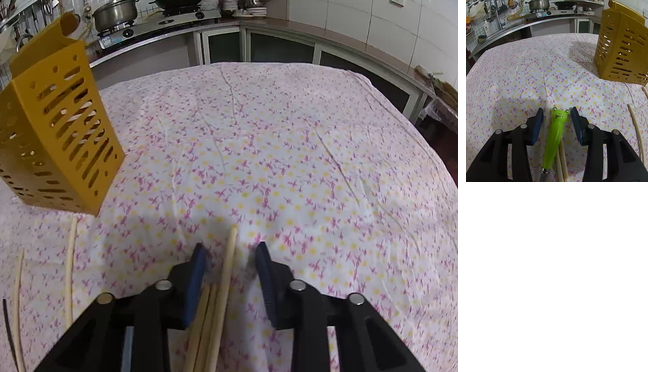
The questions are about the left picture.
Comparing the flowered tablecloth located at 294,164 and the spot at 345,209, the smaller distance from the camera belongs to the spot at 345,209.
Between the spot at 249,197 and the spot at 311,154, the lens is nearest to the spot at 249,197.
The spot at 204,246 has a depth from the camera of 127mm.
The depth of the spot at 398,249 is 112mm.
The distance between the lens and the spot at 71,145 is 111mm.
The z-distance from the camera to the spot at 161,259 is 122mm.
